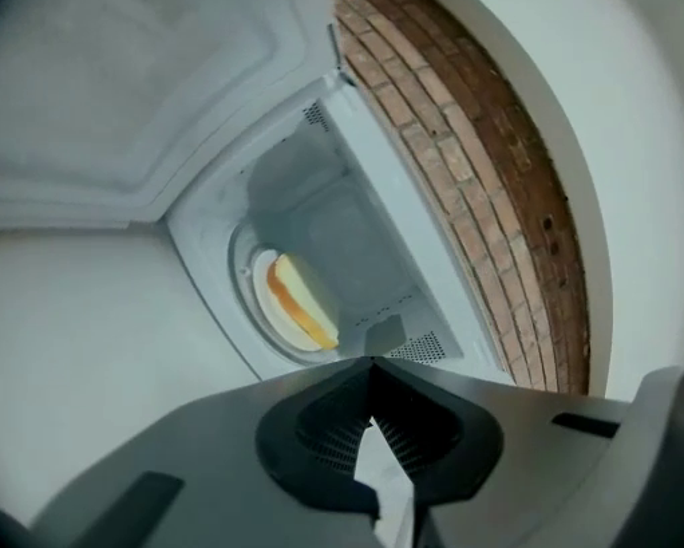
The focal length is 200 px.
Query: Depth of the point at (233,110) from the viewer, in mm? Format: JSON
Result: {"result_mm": 115}
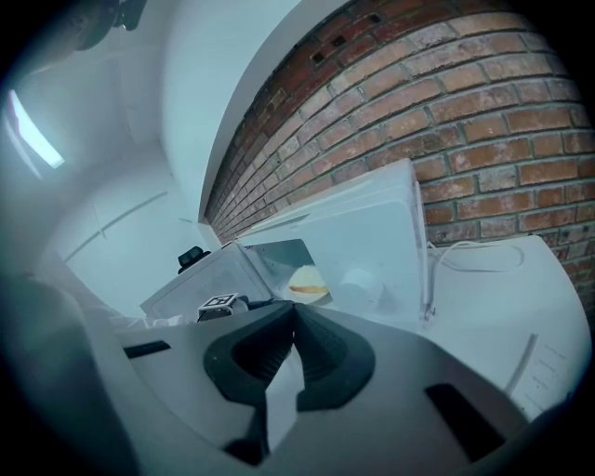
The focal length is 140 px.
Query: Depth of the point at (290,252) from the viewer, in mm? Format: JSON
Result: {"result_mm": 551}
